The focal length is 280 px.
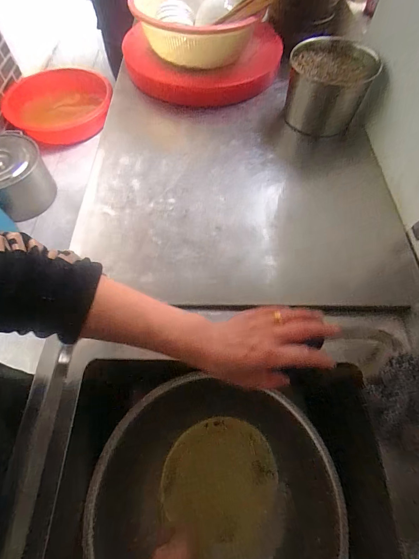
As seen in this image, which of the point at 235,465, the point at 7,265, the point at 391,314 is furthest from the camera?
the point at 235,465

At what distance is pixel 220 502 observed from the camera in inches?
18.15

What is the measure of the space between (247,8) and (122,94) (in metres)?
0.332

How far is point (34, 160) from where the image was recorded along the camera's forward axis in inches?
57.22

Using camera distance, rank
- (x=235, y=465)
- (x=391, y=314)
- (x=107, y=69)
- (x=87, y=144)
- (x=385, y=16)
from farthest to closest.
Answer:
(x=107, y=69) > (x=87, y=144) > (x=385, y=16) > (x=235, y=465) > (x=391, y=314)

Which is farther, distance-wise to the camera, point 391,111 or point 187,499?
point 391,111

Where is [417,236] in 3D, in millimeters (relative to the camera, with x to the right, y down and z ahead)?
(350, -72, 464)

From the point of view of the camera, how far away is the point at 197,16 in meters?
0.653

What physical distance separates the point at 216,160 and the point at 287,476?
608 mm

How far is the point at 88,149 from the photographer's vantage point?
5.438 feet

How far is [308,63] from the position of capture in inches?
21.88

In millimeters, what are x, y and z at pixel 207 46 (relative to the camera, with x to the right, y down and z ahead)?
(-5, -491, 582)

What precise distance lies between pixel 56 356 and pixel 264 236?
0.381m

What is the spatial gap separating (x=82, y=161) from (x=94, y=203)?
4.670 feet

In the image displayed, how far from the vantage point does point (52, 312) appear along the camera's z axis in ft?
0.907

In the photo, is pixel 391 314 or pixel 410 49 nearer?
pixel 391 314

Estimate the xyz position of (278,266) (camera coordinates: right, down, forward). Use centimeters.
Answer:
(11.6, -2.2, 46.4)

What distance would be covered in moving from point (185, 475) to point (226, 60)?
2.802 feet

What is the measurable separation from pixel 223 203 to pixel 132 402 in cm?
39.5

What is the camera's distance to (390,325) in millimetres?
433

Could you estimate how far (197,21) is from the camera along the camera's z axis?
65.8 centimetres

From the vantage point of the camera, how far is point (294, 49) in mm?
579

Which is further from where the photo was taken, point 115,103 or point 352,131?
point 115,103
